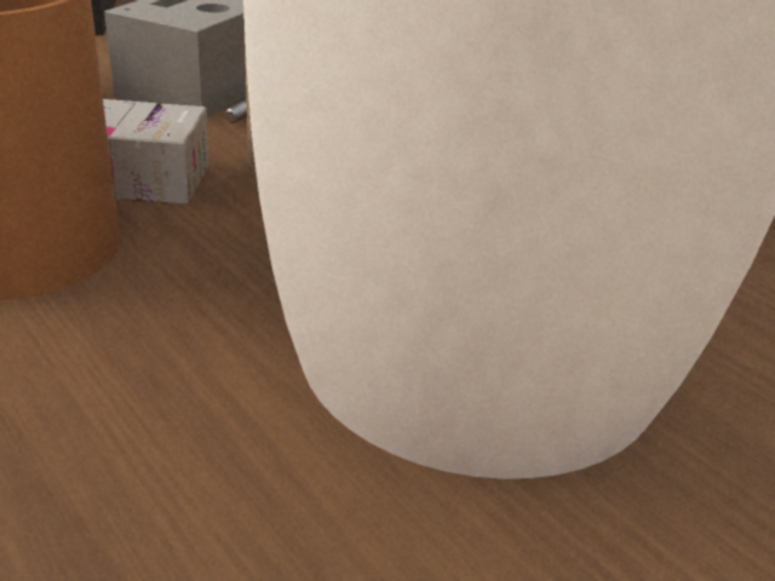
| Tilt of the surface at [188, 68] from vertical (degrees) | 0 |
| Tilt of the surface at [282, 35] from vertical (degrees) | 1 |
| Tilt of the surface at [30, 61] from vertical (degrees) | 0 |
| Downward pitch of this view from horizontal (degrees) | 33 |
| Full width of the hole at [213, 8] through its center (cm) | 2.1 |
